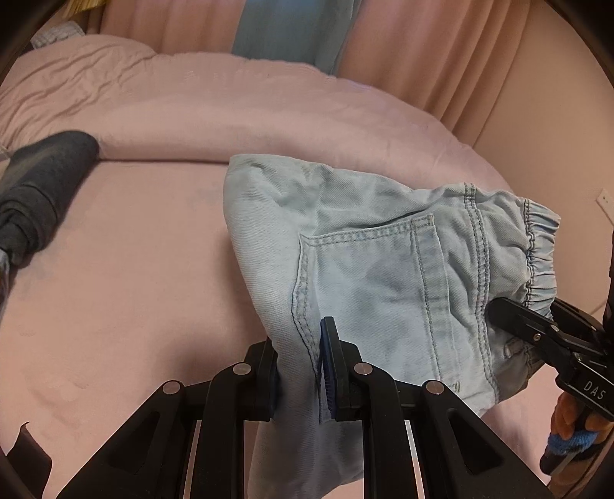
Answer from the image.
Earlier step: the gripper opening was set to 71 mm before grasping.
Please give distance of pixel (412, 290) from the pink bed at (127, 269). Answer in cm. No need to be exact. Format: JSON
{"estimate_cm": 25}
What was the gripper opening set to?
71 mm
the depth at the pink bed at (127, 269) (cm)? No need to be exact. Format: JSON
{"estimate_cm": 18}
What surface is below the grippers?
A bed with pink bedding
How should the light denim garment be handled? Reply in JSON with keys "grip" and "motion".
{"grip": "pinch the fabric firmly", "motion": "lift slowly and lay it flat before folding"}
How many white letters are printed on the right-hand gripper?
There are three white letters on it.
